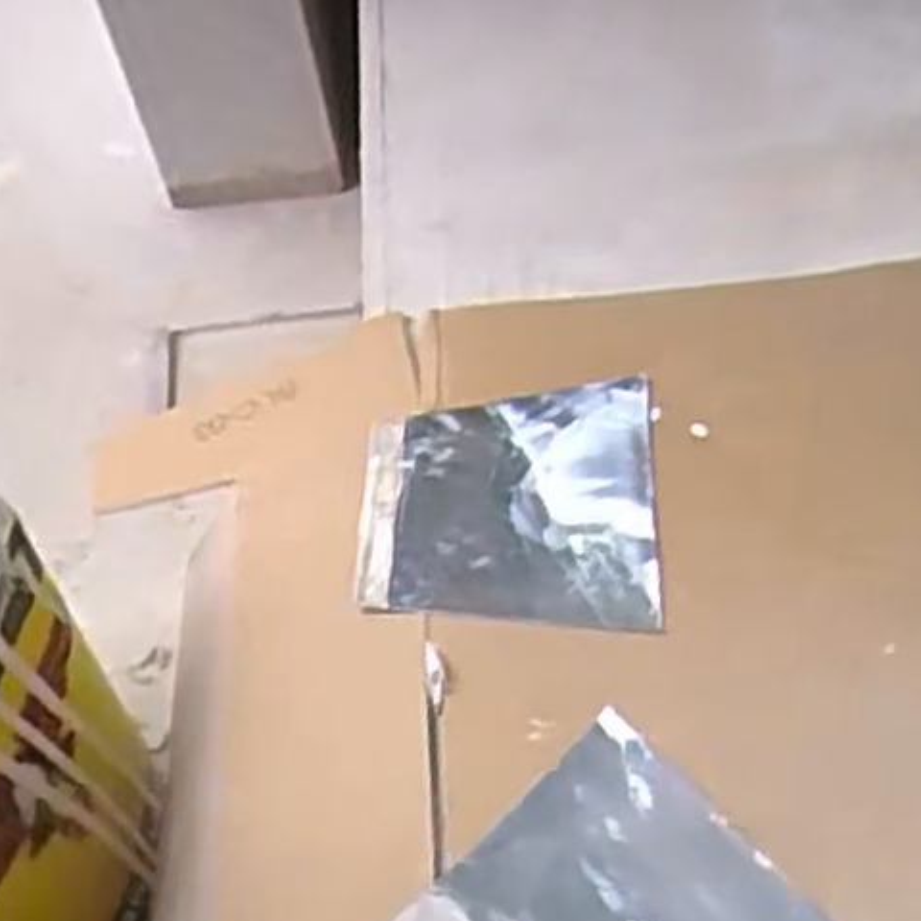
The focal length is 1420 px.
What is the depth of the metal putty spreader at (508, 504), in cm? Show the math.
Opposite edges: (361, 506), (656, 506)
Actual span ≈ 10.0 cm
Span in pixels = 656 - 361 = 295 px
Depth = focal length × actual span / span in pixels = 1420 × 10.0 / 295 = 48.1 cm
